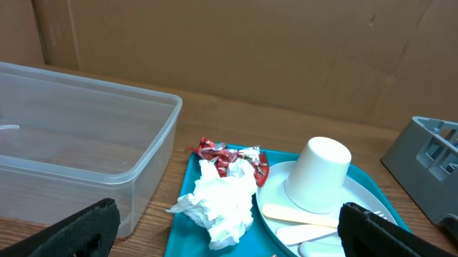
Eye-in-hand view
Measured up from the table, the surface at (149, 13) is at 17.1 centimeters.
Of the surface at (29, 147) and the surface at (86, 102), the surface at (29, 147) is lower.
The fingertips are 16.7 centimeters off the table.
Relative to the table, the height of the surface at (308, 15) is 22.9 centimeters.
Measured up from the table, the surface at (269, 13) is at 21.7 centimeters.
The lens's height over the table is 24.4 centimeters.
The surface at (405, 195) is 0.0 centimeters above the table.
